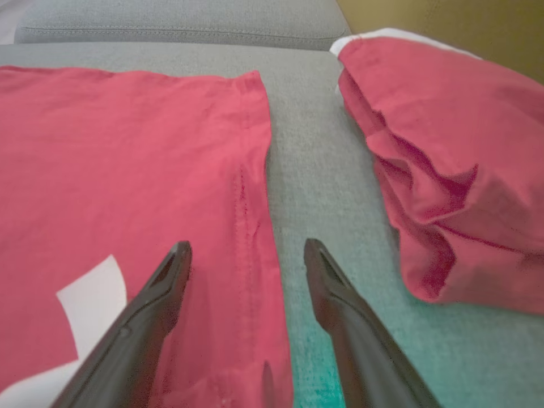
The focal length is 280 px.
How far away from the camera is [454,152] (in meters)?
0.119

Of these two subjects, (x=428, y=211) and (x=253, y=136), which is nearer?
(x=428, y=211)

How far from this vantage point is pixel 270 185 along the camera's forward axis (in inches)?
5.54

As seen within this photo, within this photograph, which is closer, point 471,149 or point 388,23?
point 471,149

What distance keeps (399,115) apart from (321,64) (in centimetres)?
14.6

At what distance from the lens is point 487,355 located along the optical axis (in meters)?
0.104

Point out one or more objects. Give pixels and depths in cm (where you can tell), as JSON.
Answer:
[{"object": "hem", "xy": [266, 170]}, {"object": "folded red cloth", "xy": [475, 170], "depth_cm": 10.0}]

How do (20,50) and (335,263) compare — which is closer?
(335,263)

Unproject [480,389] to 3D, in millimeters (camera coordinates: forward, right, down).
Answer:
(95, 72, 64)

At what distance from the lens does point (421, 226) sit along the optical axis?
0.111m

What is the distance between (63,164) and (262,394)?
0.445ft

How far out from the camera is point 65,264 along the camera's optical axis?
0.320ft

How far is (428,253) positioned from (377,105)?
83 mm

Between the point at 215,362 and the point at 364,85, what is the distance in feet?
0.511

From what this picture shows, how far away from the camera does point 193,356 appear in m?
0.086

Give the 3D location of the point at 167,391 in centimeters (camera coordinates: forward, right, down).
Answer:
(7.8, -3.2, 5.8)

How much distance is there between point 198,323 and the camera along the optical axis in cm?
9.3

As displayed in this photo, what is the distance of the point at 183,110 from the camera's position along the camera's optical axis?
0.169m
